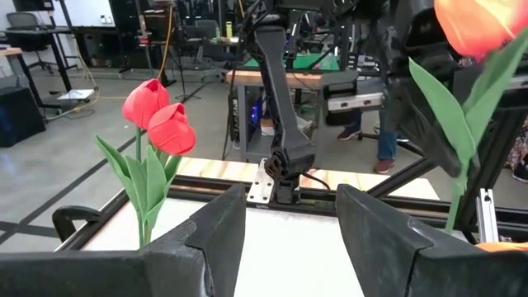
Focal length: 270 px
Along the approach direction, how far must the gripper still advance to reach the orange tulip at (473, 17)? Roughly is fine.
4 inches

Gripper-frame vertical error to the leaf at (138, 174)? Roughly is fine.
down 2 inches

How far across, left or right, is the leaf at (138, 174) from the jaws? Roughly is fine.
left 5 inches

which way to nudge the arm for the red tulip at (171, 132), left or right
left

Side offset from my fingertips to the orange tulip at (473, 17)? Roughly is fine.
right 5 inches

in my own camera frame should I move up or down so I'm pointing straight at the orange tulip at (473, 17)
up

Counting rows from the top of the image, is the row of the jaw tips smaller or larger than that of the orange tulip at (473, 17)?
larger

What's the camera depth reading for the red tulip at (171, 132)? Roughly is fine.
9 inches

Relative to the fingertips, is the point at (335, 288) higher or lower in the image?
lower

